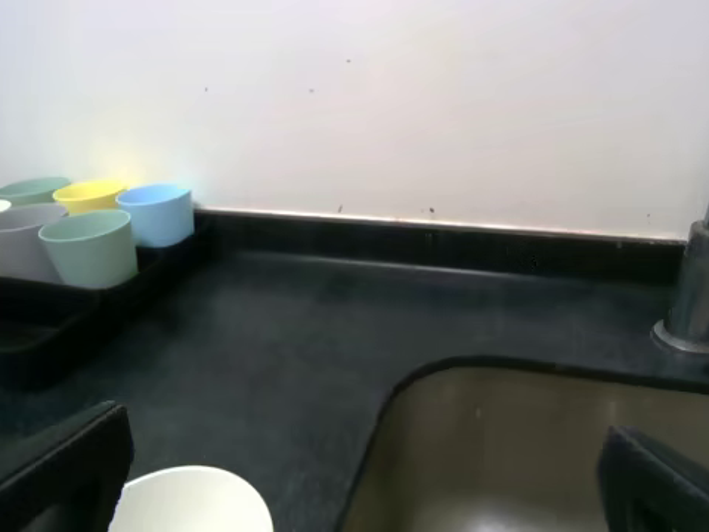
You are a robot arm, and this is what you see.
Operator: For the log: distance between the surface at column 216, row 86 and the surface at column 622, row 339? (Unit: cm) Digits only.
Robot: 47.0
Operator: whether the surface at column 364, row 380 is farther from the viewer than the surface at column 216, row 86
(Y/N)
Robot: N
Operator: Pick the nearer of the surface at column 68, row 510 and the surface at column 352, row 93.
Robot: surface at column 68, row 510
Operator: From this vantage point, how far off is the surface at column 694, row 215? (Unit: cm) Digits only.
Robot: 45.5
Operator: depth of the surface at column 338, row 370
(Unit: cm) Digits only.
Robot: 37.7
